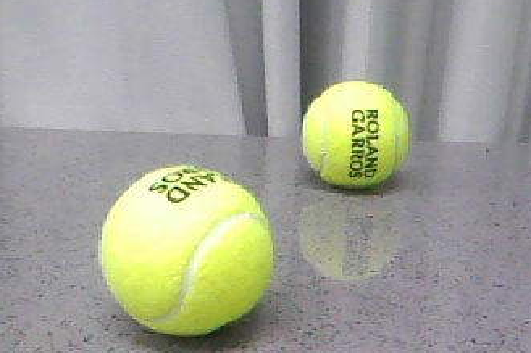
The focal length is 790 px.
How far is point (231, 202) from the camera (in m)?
0.304
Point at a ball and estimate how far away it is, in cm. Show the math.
Location: (186, 250)
Endpoints: (100, 250), (273, 250)
Apparent span = 273 - 100 = 173 px
Physical span ≈ 6.7 cm
Distance = focal length * physical span / apparent span = 790 * 6.7 / 173 = 30.6 cm
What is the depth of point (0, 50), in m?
0.619
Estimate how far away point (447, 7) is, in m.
0.613
